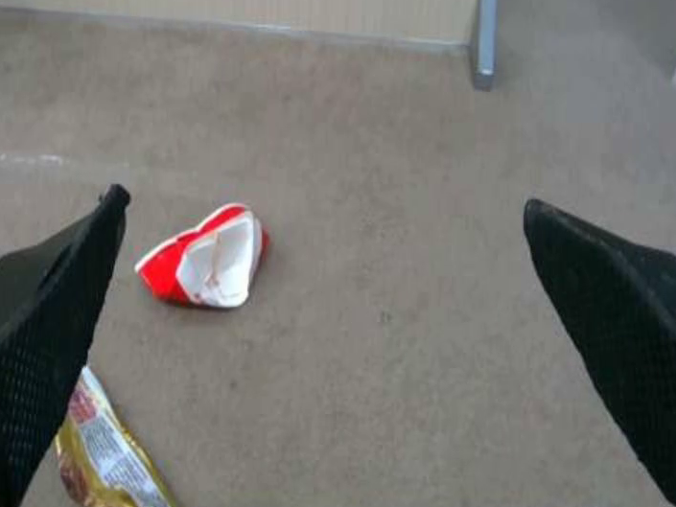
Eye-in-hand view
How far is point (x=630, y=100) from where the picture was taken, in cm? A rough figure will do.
Close to 93 centimetres.

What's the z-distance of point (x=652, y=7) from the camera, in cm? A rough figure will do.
Depth: 125 centimetres.

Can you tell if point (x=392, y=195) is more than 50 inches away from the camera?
No.

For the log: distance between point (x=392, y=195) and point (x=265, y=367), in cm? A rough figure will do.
Best guess: 30 centimetres.

